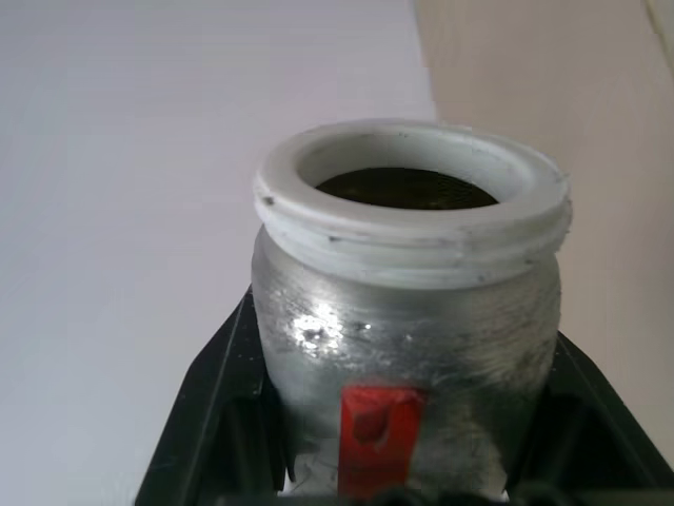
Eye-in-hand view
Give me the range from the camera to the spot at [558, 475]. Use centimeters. ~6.4 cm
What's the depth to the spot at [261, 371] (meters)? ~0.061 m
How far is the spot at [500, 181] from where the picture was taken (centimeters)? ~6.2 cm
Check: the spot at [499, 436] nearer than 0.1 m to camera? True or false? true
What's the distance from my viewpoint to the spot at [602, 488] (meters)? ~0.058 m
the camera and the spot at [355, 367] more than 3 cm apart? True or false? true
